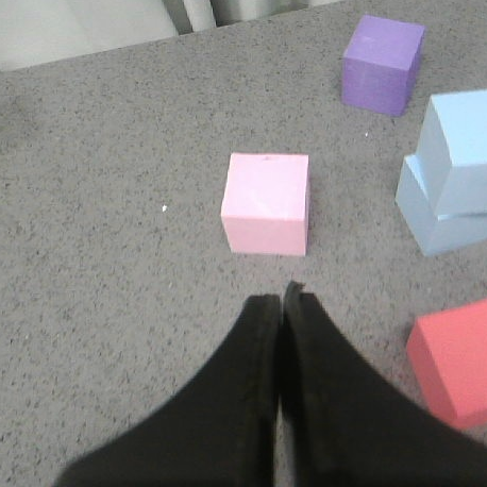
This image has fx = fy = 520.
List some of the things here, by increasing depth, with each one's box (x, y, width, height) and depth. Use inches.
1. pink cube: [221, 153, 88, 103]; 15.0 in
2. purple cube: [341, 15, 84, 101]; 17.8 in

